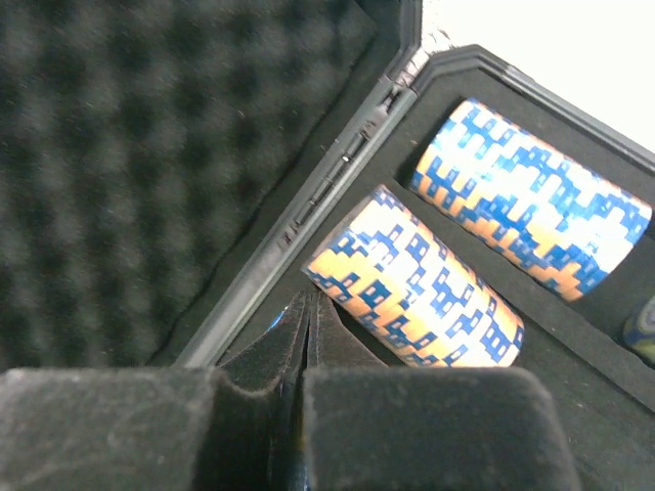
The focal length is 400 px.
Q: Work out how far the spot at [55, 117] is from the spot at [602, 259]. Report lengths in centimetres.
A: approximately 17.9 centimeters
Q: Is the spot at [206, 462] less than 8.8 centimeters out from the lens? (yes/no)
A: yes
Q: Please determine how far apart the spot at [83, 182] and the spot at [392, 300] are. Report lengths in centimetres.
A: approximately 11.7 centimeters
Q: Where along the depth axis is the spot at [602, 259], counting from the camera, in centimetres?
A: approximately 11.8 centimeters
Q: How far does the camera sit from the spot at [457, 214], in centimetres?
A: approximately 14.0 centimeters
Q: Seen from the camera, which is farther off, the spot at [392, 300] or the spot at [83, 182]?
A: the spot at [83, 182]
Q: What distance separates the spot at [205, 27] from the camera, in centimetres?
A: approximately 13.8 centimeters
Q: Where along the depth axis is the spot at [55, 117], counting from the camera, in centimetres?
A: approximately 13.2 centimeters
